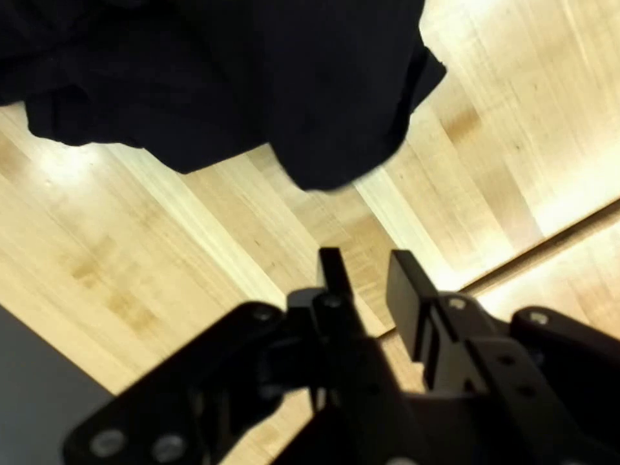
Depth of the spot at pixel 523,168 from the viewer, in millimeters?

about 385 millimeters

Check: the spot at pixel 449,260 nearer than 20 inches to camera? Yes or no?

yes

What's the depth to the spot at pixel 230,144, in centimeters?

about 32.2 centimeters

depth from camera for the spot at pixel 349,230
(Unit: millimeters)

about 396 millimeters

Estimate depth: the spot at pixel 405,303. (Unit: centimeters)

about 15.3 centimeters

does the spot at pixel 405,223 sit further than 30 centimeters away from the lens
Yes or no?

yes

